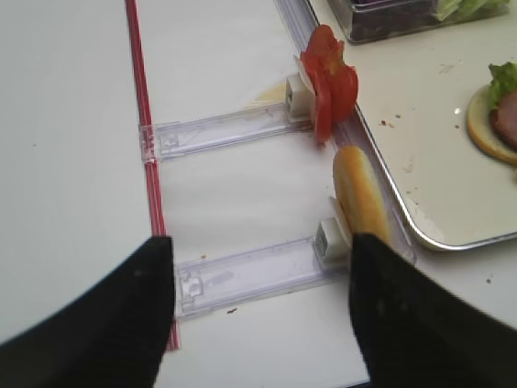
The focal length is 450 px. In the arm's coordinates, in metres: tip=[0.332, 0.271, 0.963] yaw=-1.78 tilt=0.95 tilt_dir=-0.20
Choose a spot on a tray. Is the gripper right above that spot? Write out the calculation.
Tray: pixel (463, 200)
Spot straight below the gripper: (264, 380)
Error right in the picture: about 0.159 m
Error up in the picture: about 0.127 m
Picture right, in the arm's axes = (cos(yaw), sin(yaw)) = (cos(-1.78), sin(-1.78)) = (-0.208, -0.978)
Picture up, in the arm's axes = (-sin(yaw), cos(yaw)) = (0.978, -0.208)
Move = error right * picture right + error up * picture up = 0.159 * (-0.208, -0.978) + 0.127 * (0.978, -0.208) = (0.091, -0.182) m
Goal = tip + move = (0.332, 0.271) + (0.091, -0.182) = (0.423, 0.089) m
Length of the move = sqrt(0.091^2 + (-0.182)^2) = 0.203 m
Lined up (within 0.02 m)? 0.203 >= 0.02, so no
